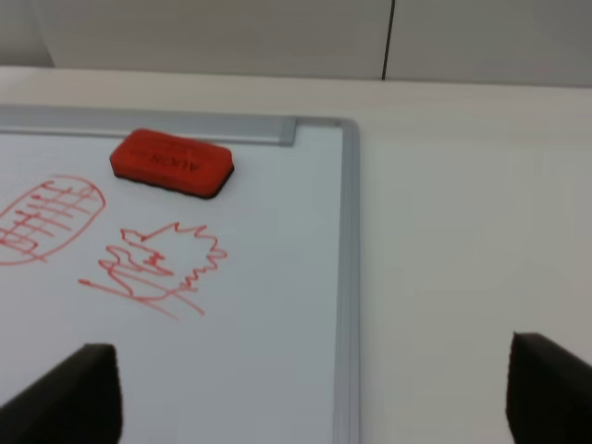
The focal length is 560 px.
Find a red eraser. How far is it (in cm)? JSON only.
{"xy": [173, 164], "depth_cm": 50.9}
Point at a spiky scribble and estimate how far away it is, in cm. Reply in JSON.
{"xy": [158, 268], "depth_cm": 45.2}
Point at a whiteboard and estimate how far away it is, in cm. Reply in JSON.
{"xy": [349, 278], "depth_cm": 44.2}
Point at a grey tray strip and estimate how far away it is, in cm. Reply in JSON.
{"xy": [55, 117], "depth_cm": 59.1}
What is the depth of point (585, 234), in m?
0.470
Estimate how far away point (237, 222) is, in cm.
48.5
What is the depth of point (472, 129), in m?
0.573
